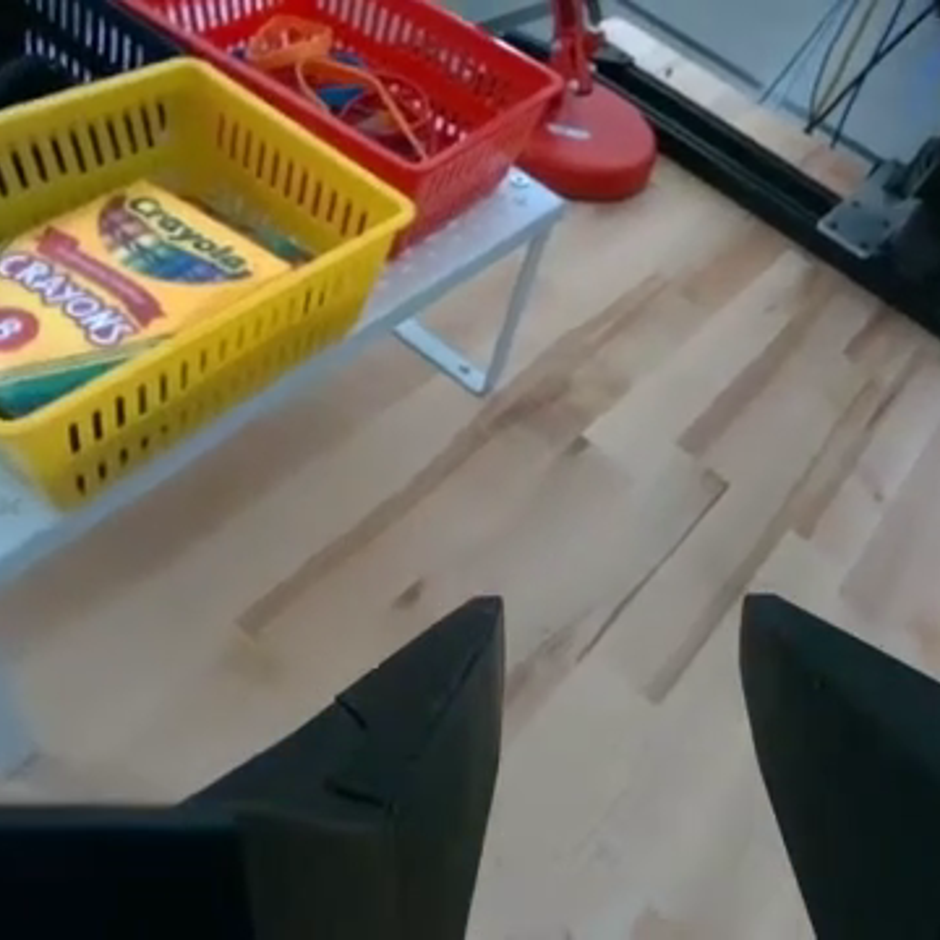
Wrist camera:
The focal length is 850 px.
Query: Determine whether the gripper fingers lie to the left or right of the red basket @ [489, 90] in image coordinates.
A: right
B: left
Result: A
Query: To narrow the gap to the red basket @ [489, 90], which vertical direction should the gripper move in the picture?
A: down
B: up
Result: B
